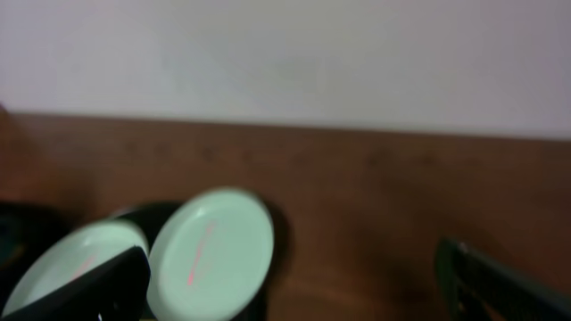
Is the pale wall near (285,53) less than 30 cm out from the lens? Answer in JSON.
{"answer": false}
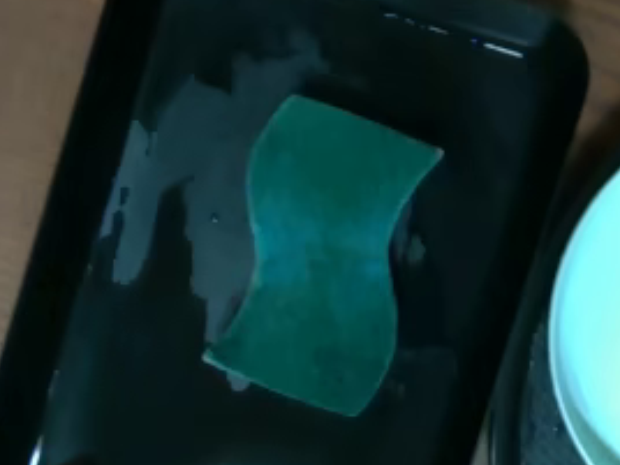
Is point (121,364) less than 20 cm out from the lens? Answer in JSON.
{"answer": false}
